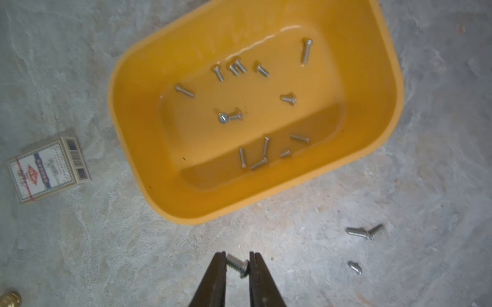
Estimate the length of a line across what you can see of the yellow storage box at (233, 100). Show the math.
True size ≈ 24.0 cm
Endpoints: (122, 146), (390, 36)
Size in pixels = sqrt((390 - 122)^2 + (146 - 36)^2) = 290 px
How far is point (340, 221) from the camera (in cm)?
21.0
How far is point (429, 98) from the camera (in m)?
0.19
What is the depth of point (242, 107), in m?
0.21
